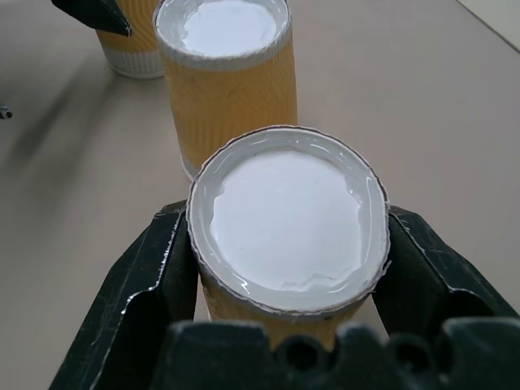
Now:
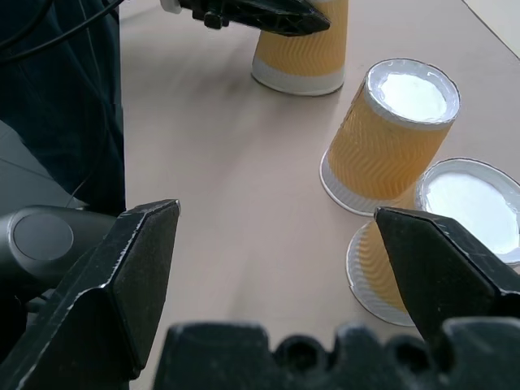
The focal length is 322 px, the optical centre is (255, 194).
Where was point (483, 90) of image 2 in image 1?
[393, 20]
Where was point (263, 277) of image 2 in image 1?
hidden
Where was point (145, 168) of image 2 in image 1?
out of view
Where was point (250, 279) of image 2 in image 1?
hidden
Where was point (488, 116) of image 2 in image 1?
[399, 49]
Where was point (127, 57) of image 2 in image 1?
out of view
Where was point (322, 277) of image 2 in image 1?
hidden
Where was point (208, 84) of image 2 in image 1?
[60, 67]
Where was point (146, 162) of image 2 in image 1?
out of view
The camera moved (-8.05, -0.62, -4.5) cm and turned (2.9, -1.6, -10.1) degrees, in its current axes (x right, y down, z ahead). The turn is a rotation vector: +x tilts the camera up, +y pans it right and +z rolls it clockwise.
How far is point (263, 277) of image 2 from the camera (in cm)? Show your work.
In image 1: hidden, so can't triangulate
Depth ≈ 20.5 cm
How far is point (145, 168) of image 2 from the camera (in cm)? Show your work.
In image 1: out of view, so can't triangulate
Depth ≈ 24.4 cm
